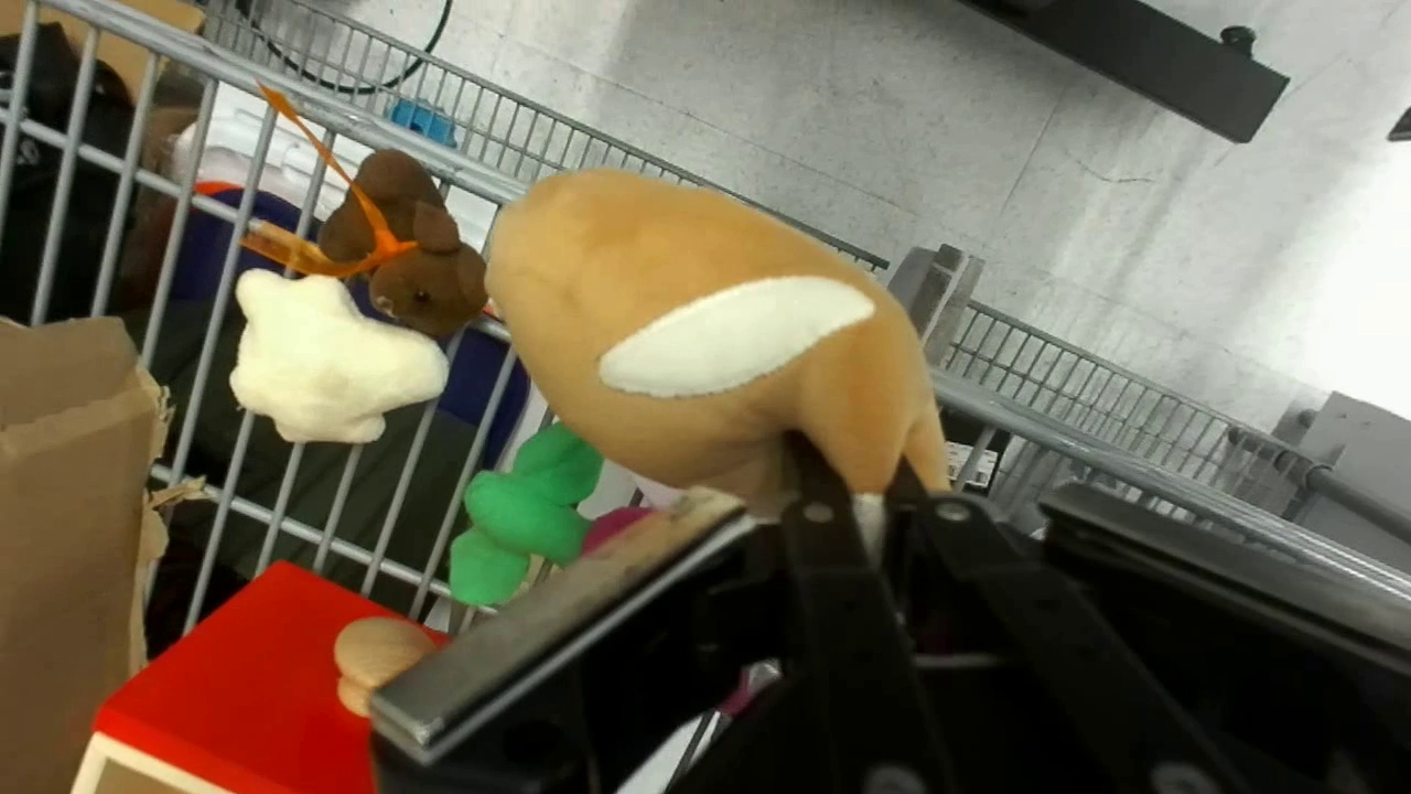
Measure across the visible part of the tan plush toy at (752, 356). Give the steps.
Actual size ≈ 9.4 cm
Edge pixels: (485, 277), (937, 412)
Size in the image = √((937 - 485)² + (412 - 277)²) = 472 px
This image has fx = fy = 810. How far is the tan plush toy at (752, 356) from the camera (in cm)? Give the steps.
Depth = focal length × actual size / size in the image = 810 × 9.4 / 472 = 16.1 cm
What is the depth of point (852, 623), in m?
0.094
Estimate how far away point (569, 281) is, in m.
0.154
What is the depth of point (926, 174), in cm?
95.7
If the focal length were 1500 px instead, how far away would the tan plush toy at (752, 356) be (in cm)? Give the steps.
Depth = focal length × actual size / size in the image = 1500 × 9.4 / 472 = 29.9 cm
